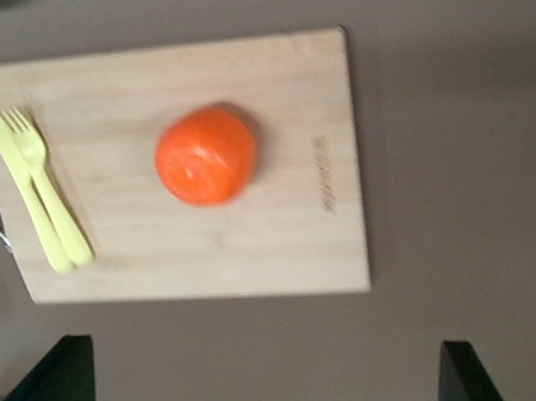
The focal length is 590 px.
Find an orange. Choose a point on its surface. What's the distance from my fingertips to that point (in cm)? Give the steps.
Where the fingertips would meet: at (267, 373), depth ≈ 16.4 cm
Orange: at (208, 156), depth ≈ 41.6 cm
Ahead = object depth − fingertip depth = 41.6 − 16.4 = 25.2 cm
Right of the fingertips ≈ -5.8 cm
Down from the fingertips ≈ -5.9 cm
Straight-line distance = √(ahead² + right² + down²) = √(25.2² + (-5.8)² + (-5.9)²) = 26.5 cm
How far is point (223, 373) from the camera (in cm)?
61.0
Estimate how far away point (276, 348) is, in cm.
58.9
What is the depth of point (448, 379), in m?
0.142
